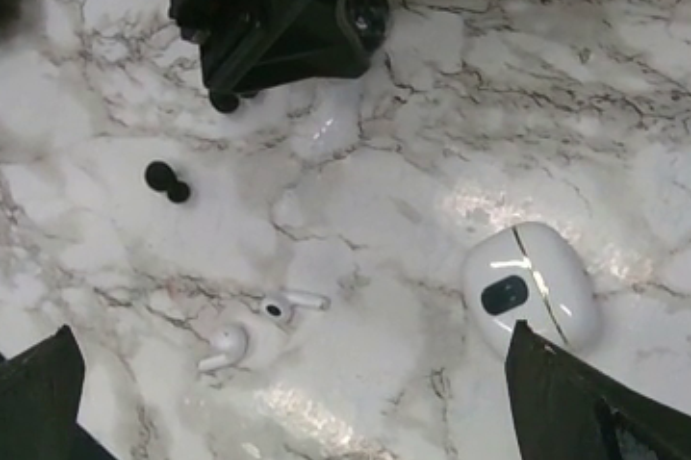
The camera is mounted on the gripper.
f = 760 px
- Along the approach vector, what's the offset from the TCP to the smaller whitish earbud at (230, 341)? Roughly is fine. Answer in a sentence.
- Depth-wise, along the approach, the smaller whitish earbud at (230, 341) lies in front of the fingers by 12 cm.
- Please report the left/right offset of the smaller whitish earbud at (230, 341) from the gripper. Roughly is fine. Answer in a sentence.
- The sideways correction needed to align the end effector with the smaller whitish earbud at (230, 341) is 4 cm left.
